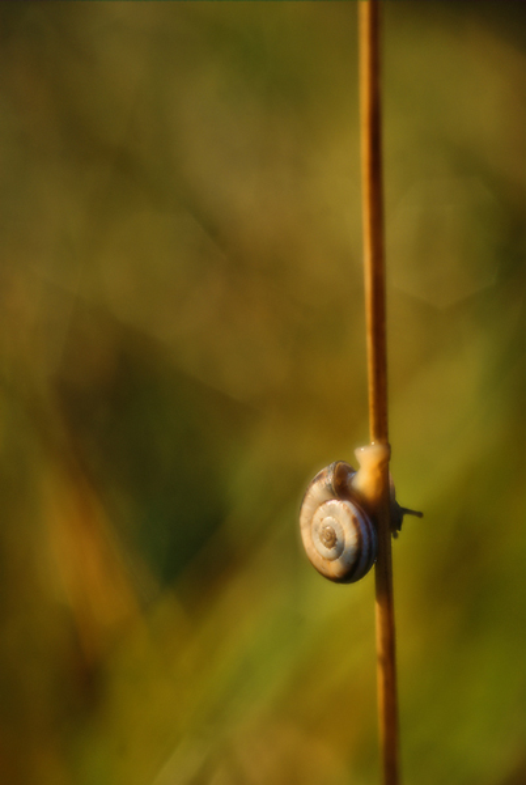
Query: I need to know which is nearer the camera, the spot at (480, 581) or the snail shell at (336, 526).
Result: I'd say the snail shell at (336, 526).
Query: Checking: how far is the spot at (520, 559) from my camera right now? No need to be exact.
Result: About 10 centimetres from the camera.
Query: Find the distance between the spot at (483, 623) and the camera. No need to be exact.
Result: It's roughly 10 centimetres from the lens.
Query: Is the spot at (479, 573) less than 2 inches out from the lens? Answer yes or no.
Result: no
